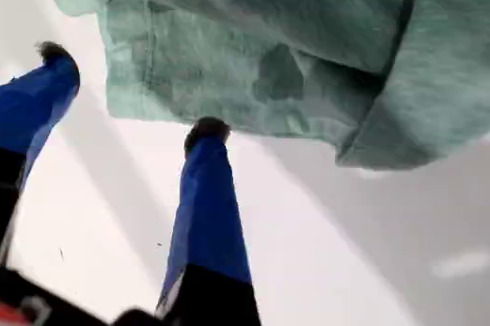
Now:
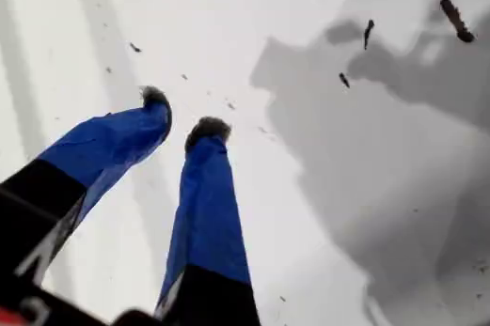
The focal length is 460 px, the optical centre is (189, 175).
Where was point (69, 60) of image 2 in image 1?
[131, 263]
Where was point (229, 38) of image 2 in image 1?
out of view
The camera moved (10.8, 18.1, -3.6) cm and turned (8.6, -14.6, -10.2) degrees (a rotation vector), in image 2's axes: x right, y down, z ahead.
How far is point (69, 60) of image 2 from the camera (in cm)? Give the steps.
Same point in image 1: (131, 263)
Lens distortion: small
Without the rotation = (131, 263) rotated by (-8.6, 14.6, 10.2) degrees = (227, 335)
Parallax in y = 335 - 60 = 275 px
Pixels from centre = 335 - 175 = 160 px
Depth = (focal length * move down - pixels from centre * move ahead) / parallax = (460 * 18.1 - 160 * (-3.6)) / 275 = (8326 - (-576)) / 275 = 8902 / 275 = 32.4 cm
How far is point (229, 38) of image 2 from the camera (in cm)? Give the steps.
Same point in image 1: out of view, so can't triangulate
Depth ≈ 20.5 cm
